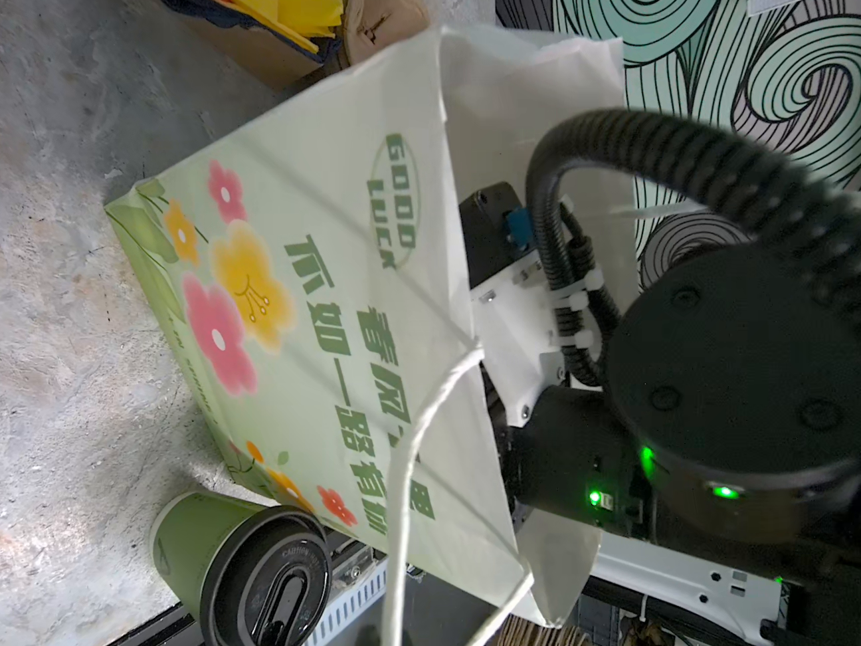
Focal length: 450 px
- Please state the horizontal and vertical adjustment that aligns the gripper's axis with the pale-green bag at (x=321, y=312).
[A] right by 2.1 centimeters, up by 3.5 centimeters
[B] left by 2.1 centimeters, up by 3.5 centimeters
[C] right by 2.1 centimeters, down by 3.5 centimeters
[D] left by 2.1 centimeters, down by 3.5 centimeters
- [B] left by 2.1 centimeters, up by 3.5 centimeters
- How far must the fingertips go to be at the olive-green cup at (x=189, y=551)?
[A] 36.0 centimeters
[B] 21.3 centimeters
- [B] 21.3 centimeters
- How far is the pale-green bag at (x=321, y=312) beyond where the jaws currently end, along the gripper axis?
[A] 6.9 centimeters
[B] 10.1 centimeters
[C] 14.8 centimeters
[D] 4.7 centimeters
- [B] 10.1 centimeters
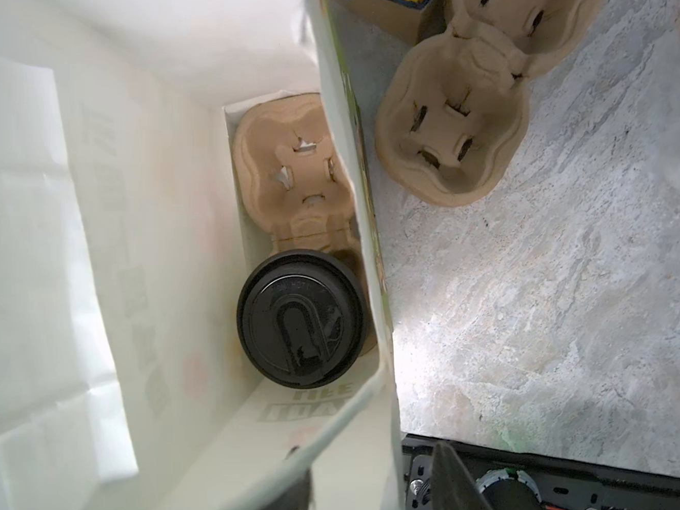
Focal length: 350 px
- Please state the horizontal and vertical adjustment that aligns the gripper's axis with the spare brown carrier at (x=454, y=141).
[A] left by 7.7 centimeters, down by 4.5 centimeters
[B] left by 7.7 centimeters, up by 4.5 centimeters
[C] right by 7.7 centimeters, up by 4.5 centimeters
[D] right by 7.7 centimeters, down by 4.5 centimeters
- [C] right by 7.7 centimeters, up by 4.5 centimeters
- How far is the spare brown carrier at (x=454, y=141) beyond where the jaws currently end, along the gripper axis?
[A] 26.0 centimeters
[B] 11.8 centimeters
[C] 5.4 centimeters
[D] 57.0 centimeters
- [A] 26.0 centimeters
